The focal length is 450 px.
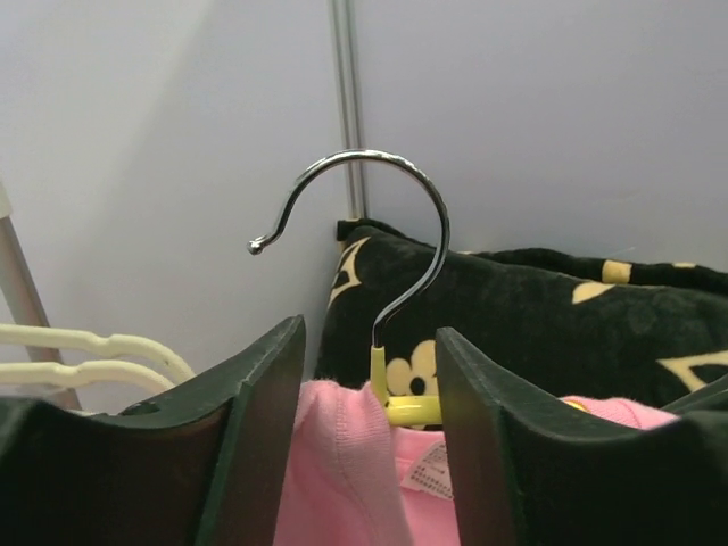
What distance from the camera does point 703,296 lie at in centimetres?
49.4

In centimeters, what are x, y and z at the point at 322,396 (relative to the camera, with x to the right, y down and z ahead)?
(-1.5, 3.6, 13.4)

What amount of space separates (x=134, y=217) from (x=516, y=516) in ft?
1.900

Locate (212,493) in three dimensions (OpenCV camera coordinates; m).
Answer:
(-0.024, 0.032, 0.066)

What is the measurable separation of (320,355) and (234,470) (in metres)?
0.665

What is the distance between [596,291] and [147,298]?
1.857 ft

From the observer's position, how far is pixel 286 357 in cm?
11.6

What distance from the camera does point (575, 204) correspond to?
0.640m

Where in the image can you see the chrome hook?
(445, 228)

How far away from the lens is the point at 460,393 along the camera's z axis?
0.338 ft

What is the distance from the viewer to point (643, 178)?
57.9 centimetres

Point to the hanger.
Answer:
[413,411]

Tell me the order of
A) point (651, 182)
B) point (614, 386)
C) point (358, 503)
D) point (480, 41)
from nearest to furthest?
point (358, 503), point (614, 386), point (651, 182), point (480, 41)

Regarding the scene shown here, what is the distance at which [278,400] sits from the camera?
0.107 metres

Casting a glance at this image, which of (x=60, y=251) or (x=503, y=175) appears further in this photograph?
(x=503, y=175)

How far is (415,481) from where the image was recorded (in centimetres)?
19.4

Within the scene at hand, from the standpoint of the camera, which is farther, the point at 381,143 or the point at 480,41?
the point at 381,143

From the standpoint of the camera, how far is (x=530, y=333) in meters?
0.519
